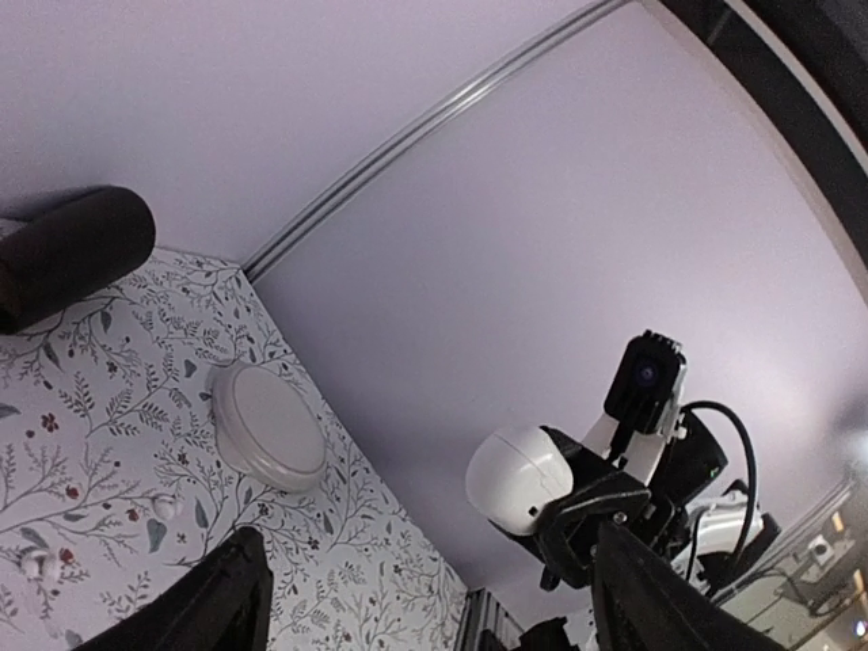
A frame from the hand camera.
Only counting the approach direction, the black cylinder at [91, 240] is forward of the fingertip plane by 27 centimetres.
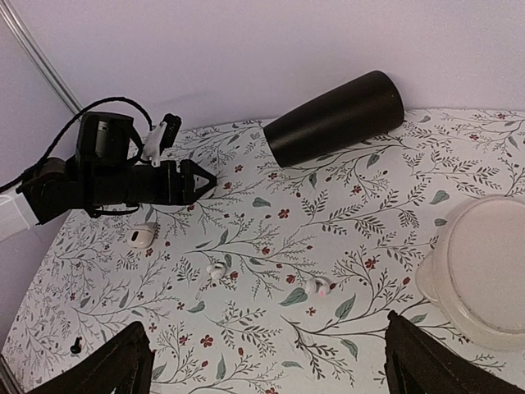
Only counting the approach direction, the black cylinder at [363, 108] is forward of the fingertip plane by 32 centimetres.
